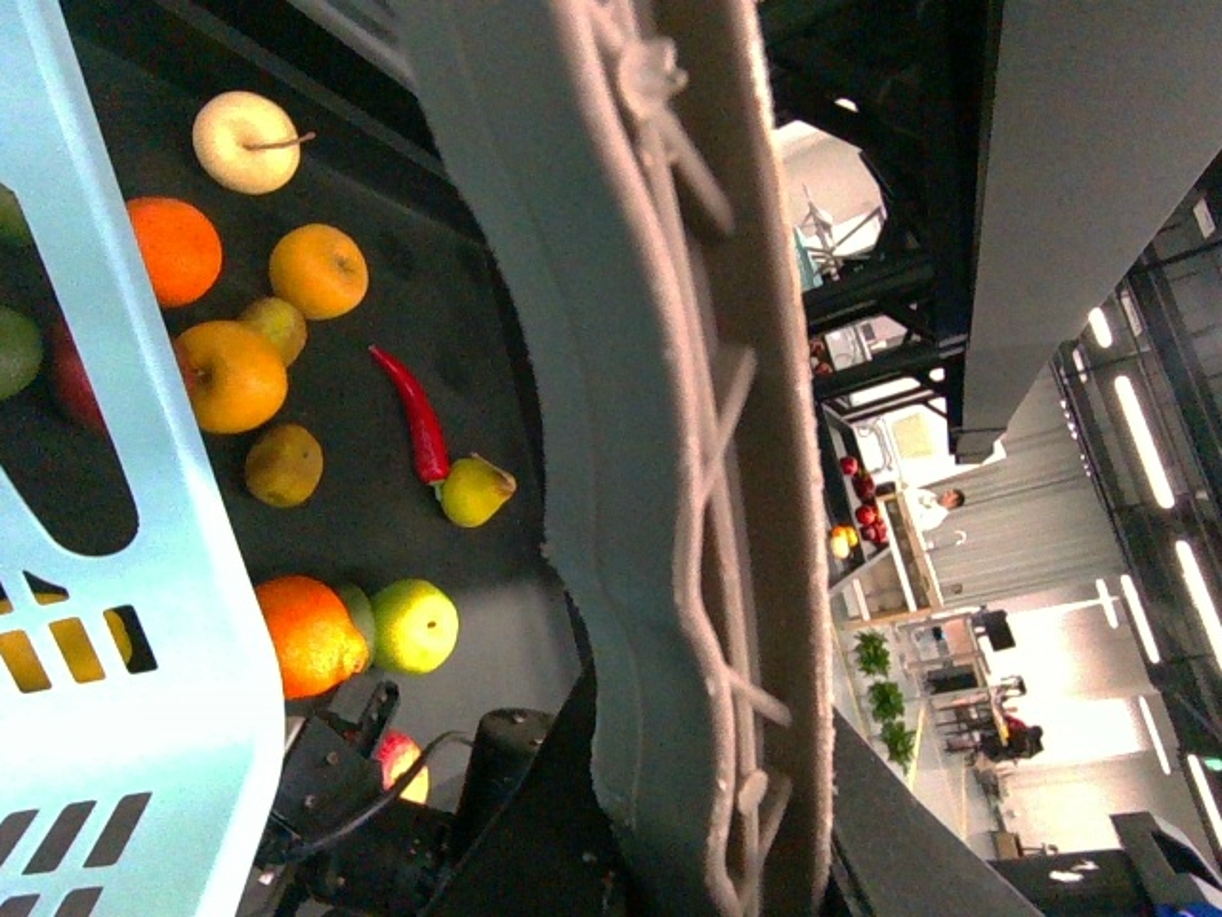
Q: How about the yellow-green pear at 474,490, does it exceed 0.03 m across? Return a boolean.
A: True
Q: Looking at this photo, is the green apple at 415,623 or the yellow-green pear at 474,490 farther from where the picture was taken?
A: The yellow-green pear.
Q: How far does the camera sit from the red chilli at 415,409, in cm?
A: 76.6 cm.
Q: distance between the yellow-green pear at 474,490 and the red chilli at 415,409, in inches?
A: 3.9 in.
